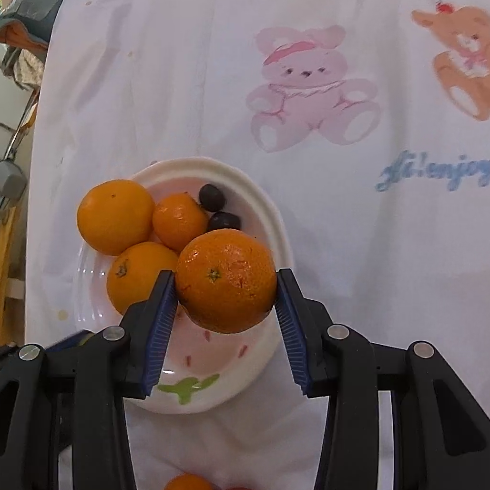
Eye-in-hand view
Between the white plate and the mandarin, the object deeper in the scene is the white plate.
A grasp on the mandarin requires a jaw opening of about 4 cm.
